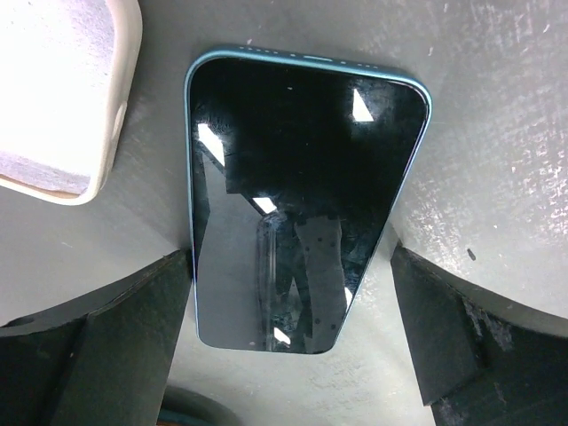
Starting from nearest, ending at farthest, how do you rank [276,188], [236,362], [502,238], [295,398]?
1. [276,188]
2. [502,238]
3. [236,362]
4. [295,398]

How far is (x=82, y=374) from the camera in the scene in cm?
7.3

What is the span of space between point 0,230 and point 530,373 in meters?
0.181

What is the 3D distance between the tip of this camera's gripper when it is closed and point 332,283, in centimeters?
2.1

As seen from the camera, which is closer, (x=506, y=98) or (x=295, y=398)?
(x=506, y=98)

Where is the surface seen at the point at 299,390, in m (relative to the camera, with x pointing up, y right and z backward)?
(-0.124, 0.008, -0.242)

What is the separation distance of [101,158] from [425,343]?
118 mm

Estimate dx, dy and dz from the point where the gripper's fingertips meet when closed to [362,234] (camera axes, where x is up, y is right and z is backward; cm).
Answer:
(1.1, 2.7, 1.8)

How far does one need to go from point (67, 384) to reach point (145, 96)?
3.04 inches

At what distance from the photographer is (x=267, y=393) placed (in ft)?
0.806

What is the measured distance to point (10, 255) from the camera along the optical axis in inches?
5.90

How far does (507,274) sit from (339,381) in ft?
0.429

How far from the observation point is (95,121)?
103mm

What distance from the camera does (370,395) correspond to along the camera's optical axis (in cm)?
24.8

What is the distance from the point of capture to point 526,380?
6.3 cm

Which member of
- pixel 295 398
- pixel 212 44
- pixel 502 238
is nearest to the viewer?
pixel 212 44

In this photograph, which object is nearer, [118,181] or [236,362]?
[118,181]

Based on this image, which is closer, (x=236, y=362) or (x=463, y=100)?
(x=463, y=100)

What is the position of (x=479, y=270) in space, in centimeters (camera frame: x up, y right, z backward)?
(-2.6, 8.6, -15.5)

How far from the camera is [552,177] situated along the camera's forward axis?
0.122 metres

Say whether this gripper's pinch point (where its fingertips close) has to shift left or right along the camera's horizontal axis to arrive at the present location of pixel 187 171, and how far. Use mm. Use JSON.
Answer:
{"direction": "left", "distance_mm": 34}

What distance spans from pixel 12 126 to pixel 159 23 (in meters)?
0.057

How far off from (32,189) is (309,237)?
0.095m

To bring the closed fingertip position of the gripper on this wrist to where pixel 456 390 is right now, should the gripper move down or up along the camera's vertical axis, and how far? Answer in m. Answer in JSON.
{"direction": "down", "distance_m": 0.028}

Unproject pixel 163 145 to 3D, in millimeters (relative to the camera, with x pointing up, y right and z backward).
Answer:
(22, -41, -114)

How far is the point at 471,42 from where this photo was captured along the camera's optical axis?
9.3cm

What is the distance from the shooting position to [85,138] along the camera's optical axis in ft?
0.350
